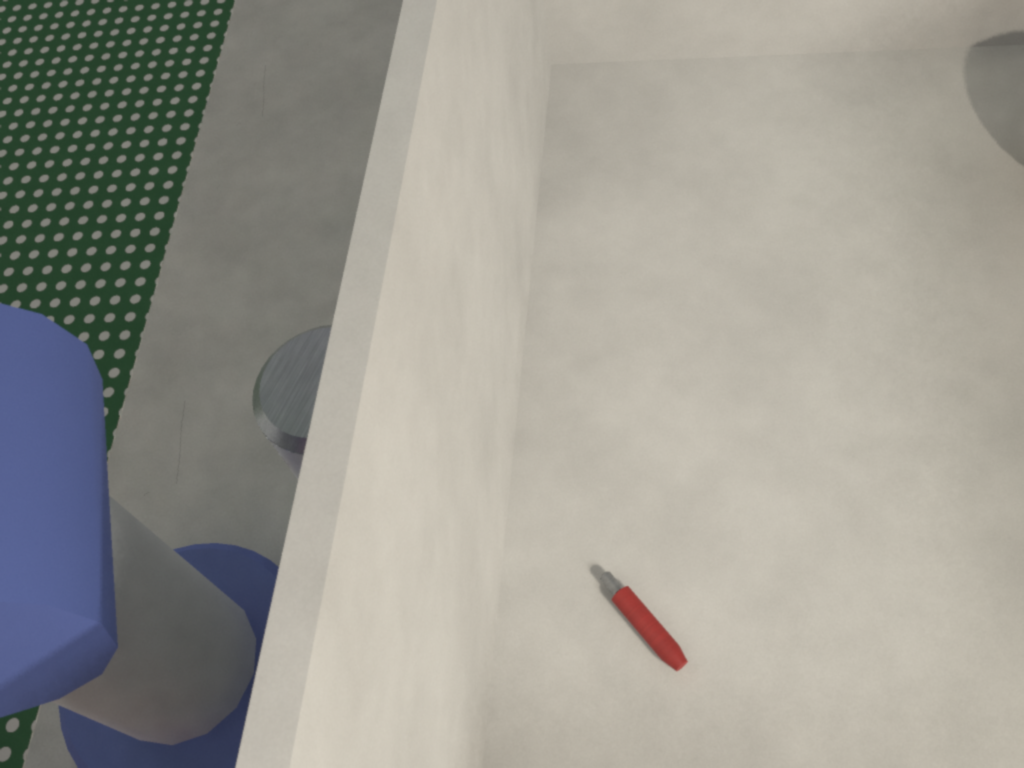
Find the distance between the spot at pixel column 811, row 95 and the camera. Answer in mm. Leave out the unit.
554
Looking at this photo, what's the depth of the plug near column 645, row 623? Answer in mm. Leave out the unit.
403
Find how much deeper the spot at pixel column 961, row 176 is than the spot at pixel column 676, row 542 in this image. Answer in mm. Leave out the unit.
82
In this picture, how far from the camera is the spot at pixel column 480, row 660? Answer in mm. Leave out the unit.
385
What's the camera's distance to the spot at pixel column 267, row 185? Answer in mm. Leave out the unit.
578
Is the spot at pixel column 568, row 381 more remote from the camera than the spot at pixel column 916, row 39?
No.
